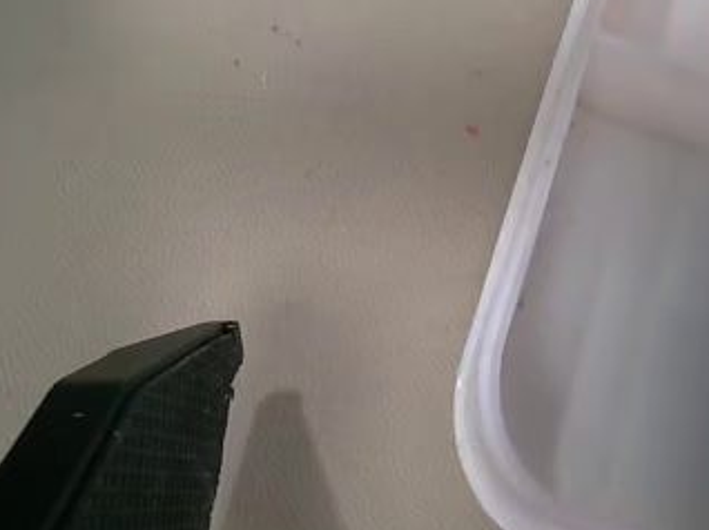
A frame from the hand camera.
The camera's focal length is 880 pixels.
How far does the camera sit from pixel x=92, y=252?

12.3 centimeters or so.

Answer this for the image: pixel x=279, y=1 closer to the camera than pixel x=607, y=491?

no

Report the depth value at pixel x=607, y=38.

Looks like 12.2 centimeters.

How far is pixel x=549, y=152 from me, looking through this camera?

Its depth is about 12.1 centimeters.

What is the direct line distance between pixel x=92, y=252 and pixel x=607, y=38?

That's roughly 7.7 centimeters.

what's the real distance pixel x=279, y=1 to pixel x=315, y=226

Somewhere around 3.9 centimeters.

Estimate depth: pixel x=344, y=145.

Its depth is about 12.8 centimeters.

What's the range from the camera to pixel x=315, y=226?

12.3 centimeters, roughly.

